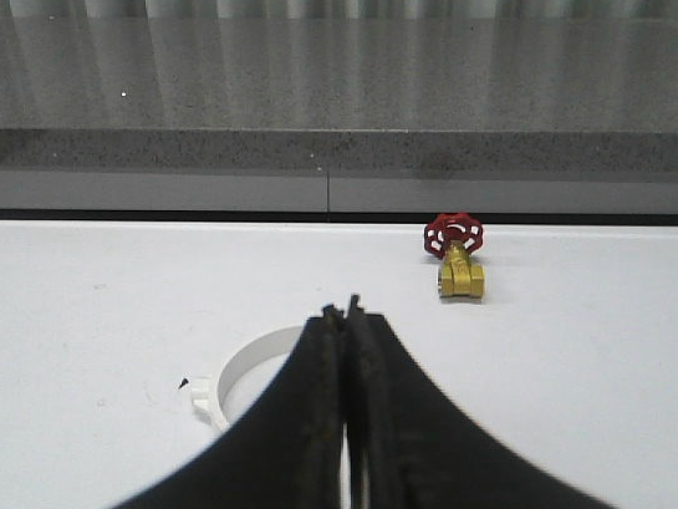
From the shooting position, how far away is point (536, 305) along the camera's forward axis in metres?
0.49

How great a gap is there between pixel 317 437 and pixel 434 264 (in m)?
0.47

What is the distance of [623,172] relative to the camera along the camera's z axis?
568 millimetres

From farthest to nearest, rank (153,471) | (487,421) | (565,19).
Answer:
1. (565,19)
2. (487,421)
3. (153,471)

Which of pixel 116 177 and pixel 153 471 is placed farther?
pixel 116 177

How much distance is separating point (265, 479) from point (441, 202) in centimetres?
55.1

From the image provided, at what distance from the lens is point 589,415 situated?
0.39 m

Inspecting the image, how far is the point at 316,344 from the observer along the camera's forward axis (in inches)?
4.40

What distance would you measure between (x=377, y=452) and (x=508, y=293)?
0.45 meters

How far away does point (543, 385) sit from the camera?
0.41 metres

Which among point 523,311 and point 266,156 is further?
point 266,156

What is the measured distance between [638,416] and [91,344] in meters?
0.37

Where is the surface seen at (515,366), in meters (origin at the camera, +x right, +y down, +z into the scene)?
(0.122, 0.077, 0.427)

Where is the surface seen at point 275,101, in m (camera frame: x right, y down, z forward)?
(-0.068, -0.163, 0.640)

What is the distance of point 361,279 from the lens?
1.716ft

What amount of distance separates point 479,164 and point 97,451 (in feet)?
1.29

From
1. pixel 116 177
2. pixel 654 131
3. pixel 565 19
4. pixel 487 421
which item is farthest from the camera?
pixel 565 19

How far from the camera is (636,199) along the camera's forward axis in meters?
0.59

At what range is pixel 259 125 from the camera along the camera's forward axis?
0.57 meters

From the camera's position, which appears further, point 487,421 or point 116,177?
point 116,177

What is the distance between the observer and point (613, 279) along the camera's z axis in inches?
20.37

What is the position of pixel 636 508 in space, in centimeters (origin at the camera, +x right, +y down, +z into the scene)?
(15.5, 13.2, 33.0)

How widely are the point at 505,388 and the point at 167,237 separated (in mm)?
348
